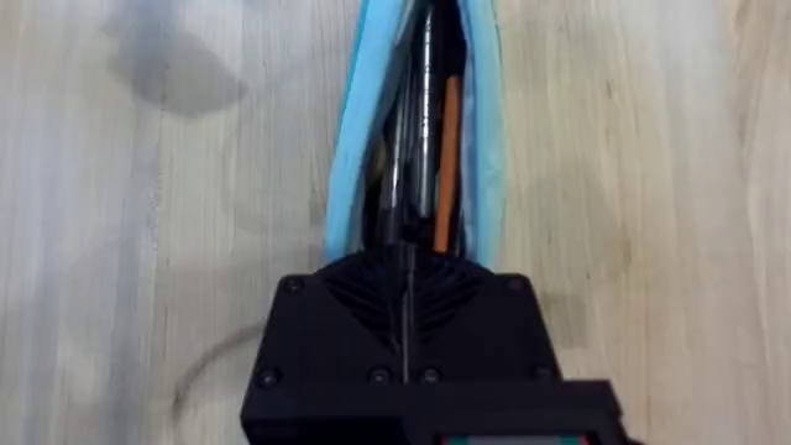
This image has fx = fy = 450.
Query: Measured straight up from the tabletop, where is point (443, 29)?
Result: 4.2 cm.
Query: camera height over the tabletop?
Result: 27.6 cm.
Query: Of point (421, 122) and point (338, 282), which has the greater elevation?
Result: Point (338, 282).
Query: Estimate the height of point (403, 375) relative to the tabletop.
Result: 16.7 cm.
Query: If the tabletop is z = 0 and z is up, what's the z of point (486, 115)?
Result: 6.8 cm.
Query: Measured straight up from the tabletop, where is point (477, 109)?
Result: 6.7 cm.
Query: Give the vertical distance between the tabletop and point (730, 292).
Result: 0.0 cm.
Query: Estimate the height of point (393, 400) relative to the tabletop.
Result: 18.4 cm.
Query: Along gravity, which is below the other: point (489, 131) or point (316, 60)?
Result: Point (316, 60).
